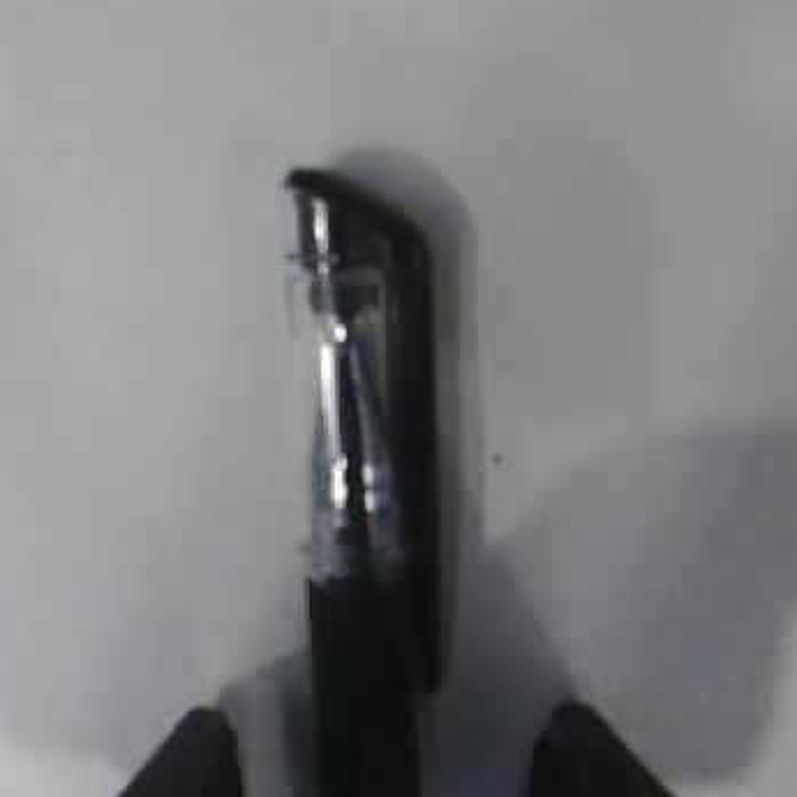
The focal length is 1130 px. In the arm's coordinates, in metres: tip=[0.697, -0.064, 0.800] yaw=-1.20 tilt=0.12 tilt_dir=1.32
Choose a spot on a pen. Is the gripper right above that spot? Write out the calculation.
Pen: at (368, 687)
Spot straight below the gripper: (379, 738)
Offset right in the image ≈ 0.000 m
Offset up in the image ≈ 0.011 m
Image right, in the arm's axes = (cos(yaw), sin(yaw)) = (cos(-1.20), sin(-1.20)) = (0.362, -0.932)
Image up, in the arm's axes = (-sin(yaw), cos(yaw)) = (0.932, 0.362)
Move = offset right × image right + offset up × image up = 0.000 × (0.362, -0.932) + 0.011 × (0.932, 0.362) = (0.010, 0.004) m
Target = tip + move = (0.697, -0.064) + (0.010, 0.004) = (0.707, -0.060) m
Length of the move = √(0.010² + 0.004²) = 0.011 m
Lined up (within 0.02 m)? 0.011 < 0.02, so yes
